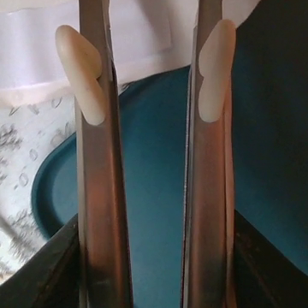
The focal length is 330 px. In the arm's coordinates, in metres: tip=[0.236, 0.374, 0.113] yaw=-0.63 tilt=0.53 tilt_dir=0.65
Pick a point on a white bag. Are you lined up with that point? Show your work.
White bag: at (3, 9)
Where the gripper would land: (155, 226)
Error right in the picture: about -0.069 m
Error up in the picture: about 0.095 m
Picture right, in the arm's axes = (cos(yaw), sin(yaw)) = (cos(-0.63), sin(-0.63)) = (0.808, -0.589)
Picture up, in the arm's axes = (-sin(yaw), cos(yaw)) = (0.589, 0.808)
Move = error right * picture right + error up * picture up = -0.069 * (0.808, -0.589) + 0.095 * (0.589, 0.808) = (0.000, 0.117) m
New position = tip + move = (0.236, 0.374) + (0.000, 0.117) = (0.236, 0.491) m
Distance to move = sqrt(0.000^2 + 0.117^2) = 0.117 m
Lined up (within 0.02 m)? 0.117 >= 0.02, so no
